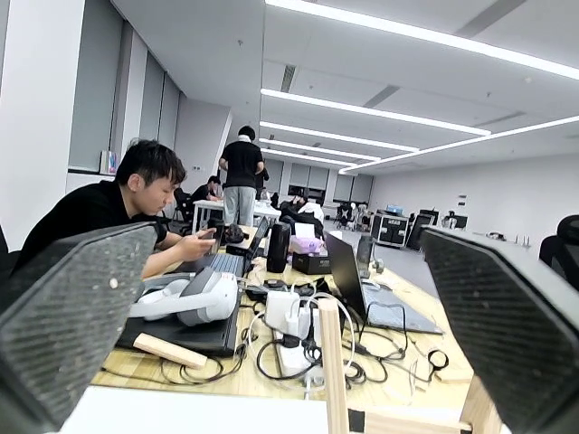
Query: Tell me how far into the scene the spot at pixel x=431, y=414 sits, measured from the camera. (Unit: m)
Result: Around 0.462 metres
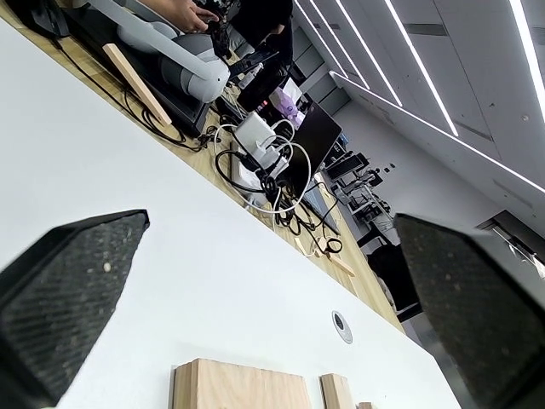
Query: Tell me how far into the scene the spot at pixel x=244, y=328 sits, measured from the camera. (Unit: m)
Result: Around 0.277 metres
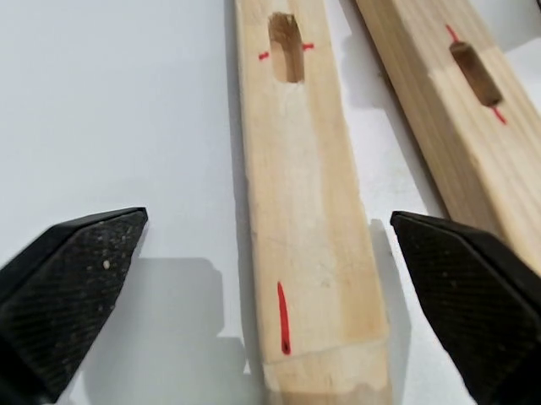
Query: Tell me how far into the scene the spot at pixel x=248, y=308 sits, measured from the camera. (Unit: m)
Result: Around 0.092 metres
